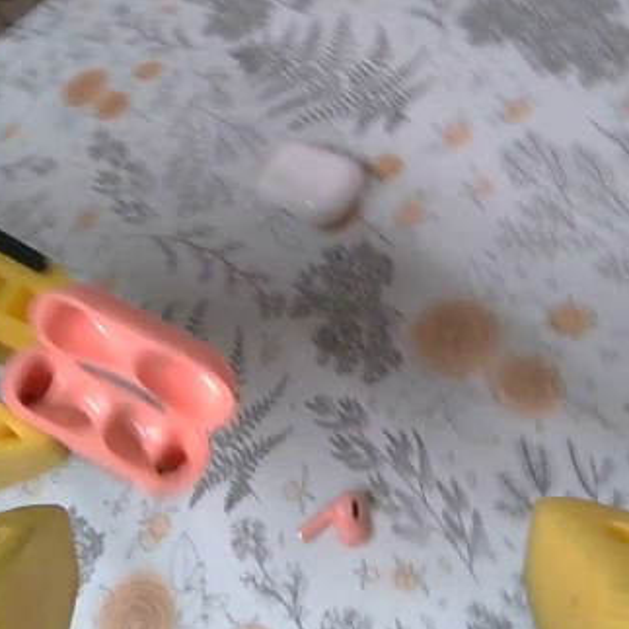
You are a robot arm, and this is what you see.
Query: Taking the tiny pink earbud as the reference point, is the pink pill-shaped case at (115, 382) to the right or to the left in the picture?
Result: Left.
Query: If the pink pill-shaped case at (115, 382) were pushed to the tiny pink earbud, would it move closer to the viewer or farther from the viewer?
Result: Farther.
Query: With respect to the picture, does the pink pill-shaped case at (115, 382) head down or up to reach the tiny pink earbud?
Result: Down.
